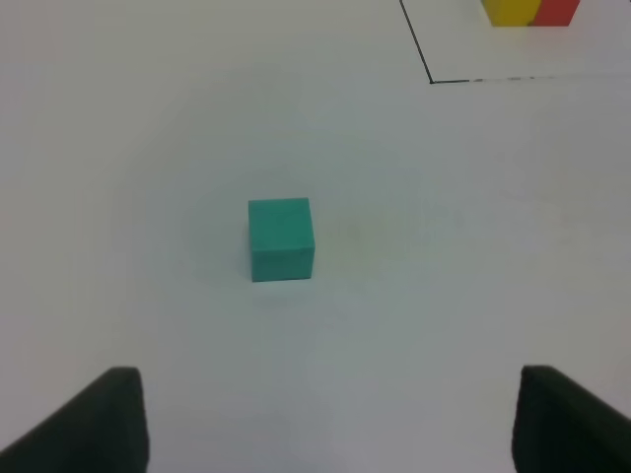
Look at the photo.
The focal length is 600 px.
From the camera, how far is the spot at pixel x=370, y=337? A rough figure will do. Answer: 37 cm
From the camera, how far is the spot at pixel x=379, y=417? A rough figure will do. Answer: 34 cm
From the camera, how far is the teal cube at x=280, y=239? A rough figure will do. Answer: 37 cm
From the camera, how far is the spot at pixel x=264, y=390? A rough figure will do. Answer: 35 cm
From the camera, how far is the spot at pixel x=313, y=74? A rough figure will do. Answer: 51 cm
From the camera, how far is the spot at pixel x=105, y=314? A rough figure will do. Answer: 37 cm
